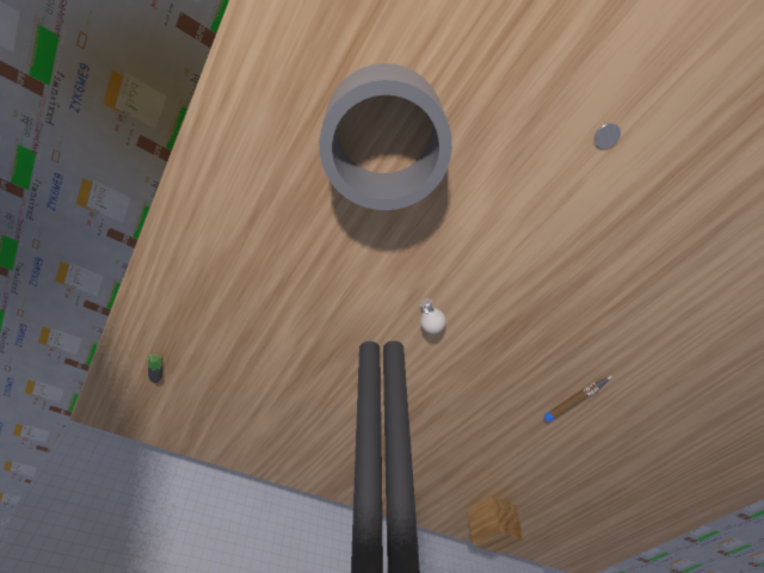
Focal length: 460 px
Question: Give me the fingertip distance to the coin located at (607, 135).
1. 31 centimeters
2. 19 centimeters
Answer: 1. 31 centimeters

Question: side-to-side offset of the bulb located at (431, 316) from fingertips
1. right: 5 centimeters
2. left: 5 centimeters
Answer: 1. right: 5 centimeters

Question: If we only count the gripper's forward direction, how far is the bulb located at (431, 316) from the fingertips?
1. 23 centimeters
2. 6 centimeters
3. 12 centimeters
Answer: 1. 23 centimeters

Question: how far is the plug located at (154, 368) off the gripper centerline, left or right?
1. left: 25 centimeters
2. right: 25 centimeters
Answer: 1. left: 25 centimeters

Question: Does the end effector need a leftward or rightward shift to align with the roll of tape located at (394, 183)?
1. right
2. left
Answer: 1. right

Question: From the wrist camera view, how far is the spot at (653, 275) from the fingertips?
1. 24 centimeters
2. 40 centimeters
Answer: 2. 40 centimeters

Question: Along the approach axis only, how far from the fingertips to the roll of tape located at (394, 183)?
1. 13 centimeters
2. 23 centimeters
3. 39 centimeters
Answer: 2. 23 centimeters

Question: sideways offset the spot at (392, 192) vs gripper
[cm] Roughly is fine.
Answer: right: 1 centimeter

